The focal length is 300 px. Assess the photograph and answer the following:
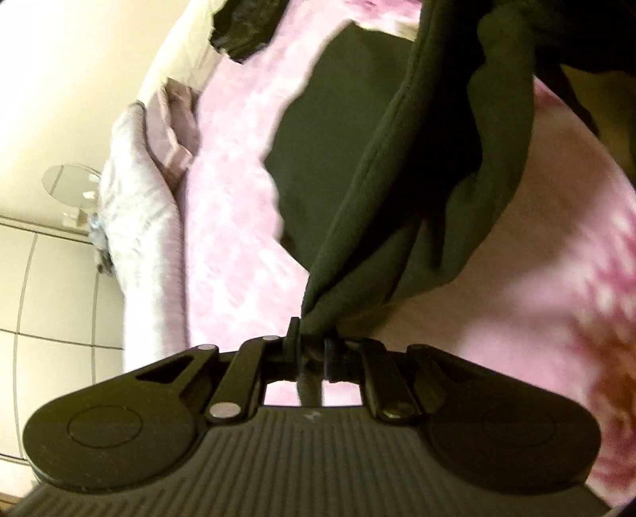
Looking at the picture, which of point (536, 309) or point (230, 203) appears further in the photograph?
point (230, 203)

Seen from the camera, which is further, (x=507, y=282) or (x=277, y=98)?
(x=277, y=98)

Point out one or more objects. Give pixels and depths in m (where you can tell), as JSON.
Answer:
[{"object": "dark garment", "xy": [397, 179]}, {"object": "bed", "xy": [231, 222], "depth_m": 0.608}]

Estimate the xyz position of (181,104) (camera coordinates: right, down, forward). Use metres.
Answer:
(-0.549, -0.625, 1.028)

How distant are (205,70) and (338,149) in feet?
3.467

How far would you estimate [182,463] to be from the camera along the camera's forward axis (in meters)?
0.043

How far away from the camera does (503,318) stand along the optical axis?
19.7 cm

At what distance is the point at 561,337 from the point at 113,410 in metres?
0.255

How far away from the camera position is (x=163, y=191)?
87.0cm

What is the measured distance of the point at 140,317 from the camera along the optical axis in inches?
29.27

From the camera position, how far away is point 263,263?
0.482 m

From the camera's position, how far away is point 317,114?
374 mm

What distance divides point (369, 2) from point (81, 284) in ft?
7.477

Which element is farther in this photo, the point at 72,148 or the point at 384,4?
the point at 72,148

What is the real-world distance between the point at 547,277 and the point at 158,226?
0.925 metres

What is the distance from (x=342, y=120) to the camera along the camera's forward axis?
337 mm

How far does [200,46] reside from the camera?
944 mm

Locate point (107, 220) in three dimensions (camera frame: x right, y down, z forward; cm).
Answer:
(-93.8, -15.8, 109.8)
